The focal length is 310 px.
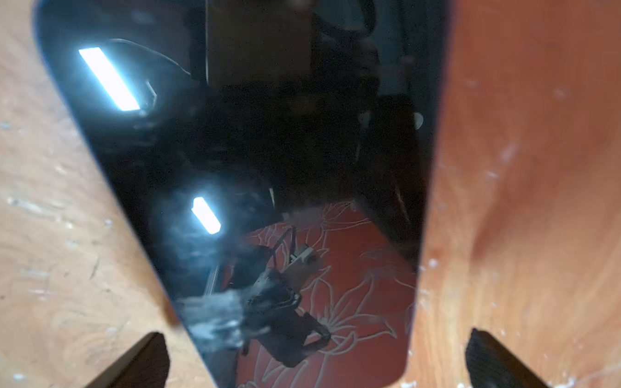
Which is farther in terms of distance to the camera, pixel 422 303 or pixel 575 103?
pixel 422 303

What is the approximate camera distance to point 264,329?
0.101m

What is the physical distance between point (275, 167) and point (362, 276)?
1.74 inches

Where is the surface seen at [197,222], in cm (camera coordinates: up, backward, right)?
(-0.6, -7.6, -2.7)

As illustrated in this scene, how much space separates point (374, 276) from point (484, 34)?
67 mm

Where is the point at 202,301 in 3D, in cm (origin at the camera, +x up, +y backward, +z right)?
(-2.8, -9.0, -3.1)

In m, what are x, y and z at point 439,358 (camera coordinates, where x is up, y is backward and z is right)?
(-0.068, -0.142, 0.057)

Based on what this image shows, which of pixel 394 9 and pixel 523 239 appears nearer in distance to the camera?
pixel 394 9

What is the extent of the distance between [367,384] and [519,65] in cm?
11.7

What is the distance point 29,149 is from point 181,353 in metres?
0.078

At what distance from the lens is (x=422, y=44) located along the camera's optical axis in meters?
0.062

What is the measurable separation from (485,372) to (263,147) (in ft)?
0.263

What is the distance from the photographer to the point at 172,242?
0.257ft

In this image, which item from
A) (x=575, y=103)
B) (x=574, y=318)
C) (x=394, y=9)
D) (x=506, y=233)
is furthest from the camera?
(x=574, y=318)

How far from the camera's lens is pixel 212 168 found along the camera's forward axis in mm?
69

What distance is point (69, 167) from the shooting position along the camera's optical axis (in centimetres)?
6.9

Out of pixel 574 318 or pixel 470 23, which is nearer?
pixel 470 23

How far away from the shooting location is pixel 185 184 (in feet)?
0.230

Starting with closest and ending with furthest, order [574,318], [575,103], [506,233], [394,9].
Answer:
[394,9], [575,103], [506,233], [574,318]

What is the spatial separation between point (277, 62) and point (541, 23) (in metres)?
0.060

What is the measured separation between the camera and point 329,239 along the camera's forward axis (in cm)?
8.5

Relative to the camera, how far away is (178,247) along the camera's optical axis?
0.079 metres

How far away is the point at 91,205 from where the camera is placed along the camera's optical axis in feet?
0.248
